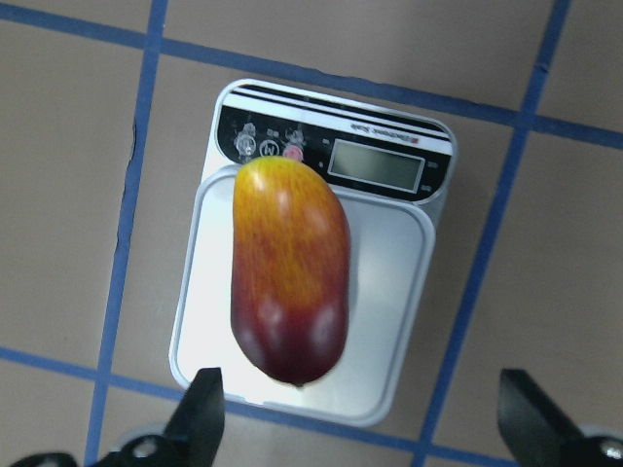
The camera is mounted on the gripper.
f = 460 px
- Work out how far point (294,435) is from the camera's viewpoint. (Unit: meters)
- ~0.348 m
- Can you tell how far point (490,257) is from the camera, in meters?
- ~0.315 m
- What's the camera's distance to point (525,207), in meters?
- ~0.308 m
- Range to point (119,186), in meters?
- ~0.315 m
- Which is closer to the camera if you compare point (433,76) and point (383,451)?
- point (433,76)
